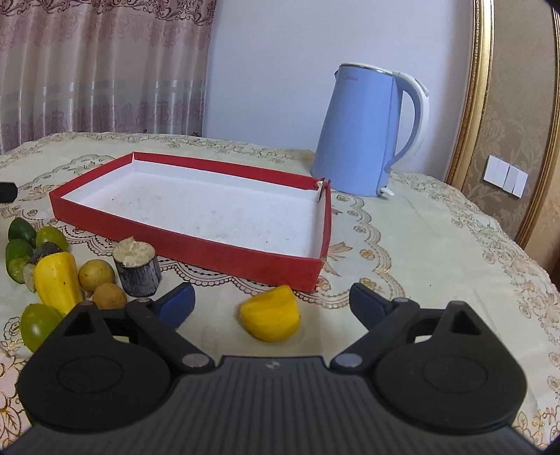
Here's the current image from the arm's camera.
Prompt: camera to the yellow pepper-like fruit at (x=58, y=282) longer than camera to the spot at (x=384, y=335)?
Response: Yes.

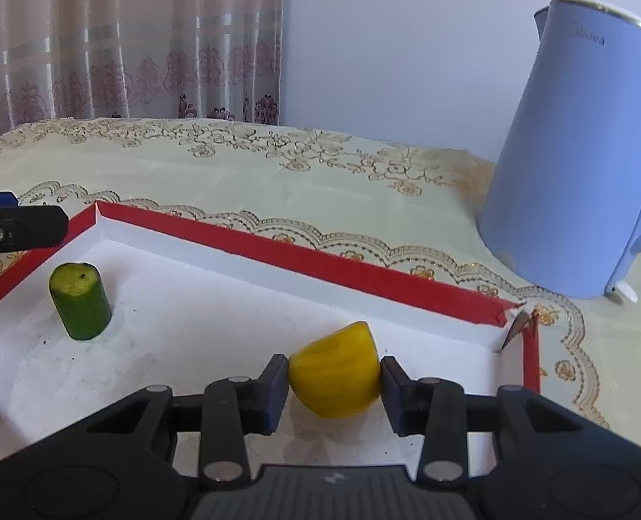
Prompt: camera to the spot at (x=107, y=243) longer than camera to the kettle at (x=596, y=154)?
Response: Yes.

